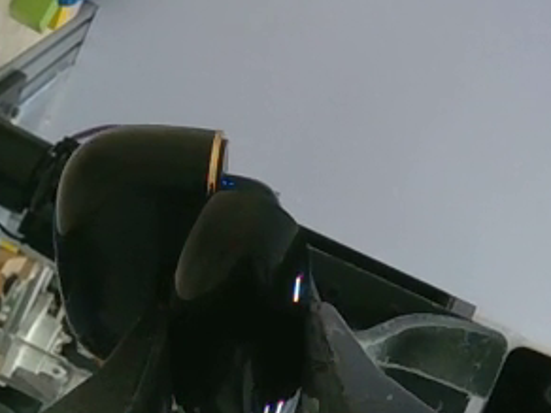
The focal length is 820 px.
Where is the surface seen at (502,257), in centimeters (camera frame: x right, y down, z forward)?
(26.3, 5.9, 95.7)

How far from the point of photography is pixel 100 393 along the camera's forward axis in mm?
100

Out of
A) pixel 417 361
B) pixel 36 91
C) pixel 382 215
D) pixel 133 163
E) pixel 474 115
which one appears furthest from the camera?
pixel 382 215

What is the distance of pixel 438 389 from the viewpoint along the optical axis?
259mm

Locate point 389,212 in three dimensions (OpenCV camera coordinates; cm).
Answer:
(13.1, 0.7, 94.8)

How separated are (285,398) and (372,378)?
0.098 feet

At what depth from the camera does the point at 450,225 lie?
37.31 inches

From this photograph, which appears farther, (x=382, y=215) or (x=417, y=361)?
(x=382, y=215)

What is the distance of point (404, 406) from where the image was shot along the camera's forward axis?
10.0cm

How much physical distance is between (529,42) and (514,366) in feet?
2.070

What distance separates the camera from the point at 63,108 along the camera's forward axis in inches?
37.01

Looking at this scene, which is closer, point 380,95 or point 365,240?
point 380,95

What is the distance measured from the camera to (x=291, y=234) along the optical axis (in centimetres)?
13.0

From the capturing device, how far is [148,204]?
139 millimetres

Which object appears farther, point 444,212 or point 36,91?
point 444,212

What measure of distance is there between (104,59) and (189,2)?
0.390 feet

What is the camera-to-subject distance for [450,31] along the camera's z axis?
0.850 metres

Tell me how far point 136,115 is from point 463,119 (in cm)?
36.4

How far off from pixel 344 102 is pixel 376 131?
0.048 m

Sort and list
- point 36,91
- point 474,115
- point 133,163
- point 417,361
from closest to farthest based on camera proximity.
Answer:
point 133,163 → point 417,361 → point 36,91 → point 474,115

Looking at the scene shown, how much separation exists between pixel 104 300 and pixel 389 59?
2.498 ft

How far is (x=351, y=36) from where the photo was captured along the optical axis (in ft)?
2.836

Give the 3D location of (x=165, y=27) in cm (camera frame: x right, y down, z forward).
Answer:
(-12.1, -19.4, 88.3)
